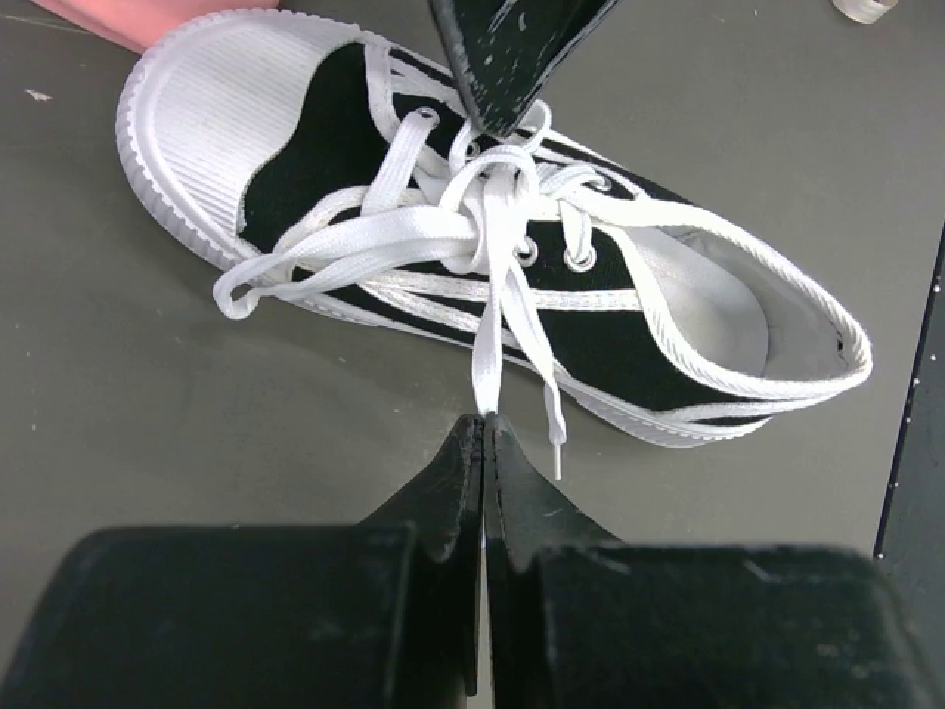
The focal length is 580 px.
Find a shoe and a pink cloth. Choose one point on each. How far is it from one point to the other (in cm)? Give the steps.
Shoe: at (303, 151), depth ≈ 17.4 cm
Pink cloth: at (133, 22), depth ≈ 18.4 cm
Difference across the image ≈ 7.4 cm
Depth difference = 18.4 − 17.4 = 1.0 cm
Straight-line distance = √(difference across the image² + depth difference²) = √(7.4² + 1.0²) = 7.5 cm
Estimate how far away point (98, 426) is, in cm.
18.6
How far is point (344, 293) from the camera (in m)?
0.173
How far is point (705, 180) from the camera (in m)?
0.267
